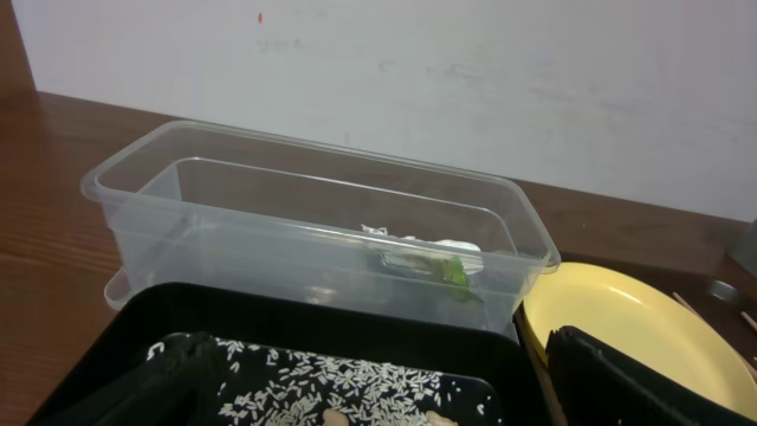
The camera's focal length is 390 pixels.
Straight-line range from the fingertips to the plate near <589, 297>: 14 in.
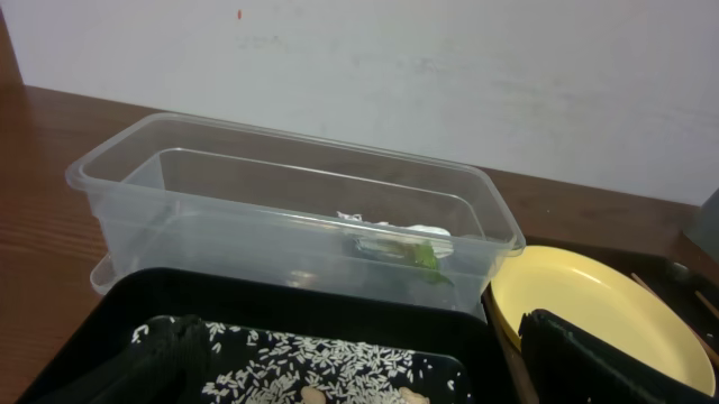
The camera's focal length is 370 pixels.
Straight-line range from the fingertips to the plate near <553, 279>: 14 in.
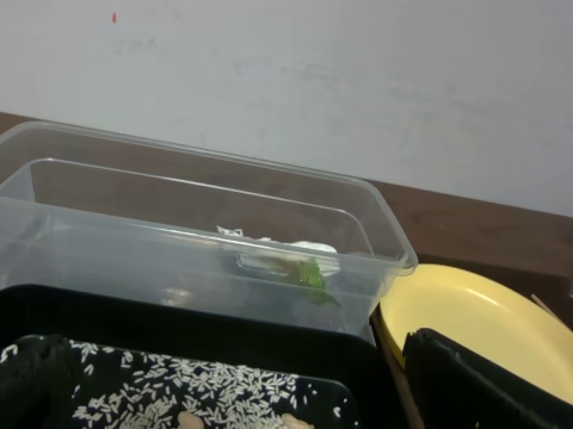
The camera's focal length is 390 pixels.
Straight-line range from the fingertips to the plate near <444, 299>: 14 in.
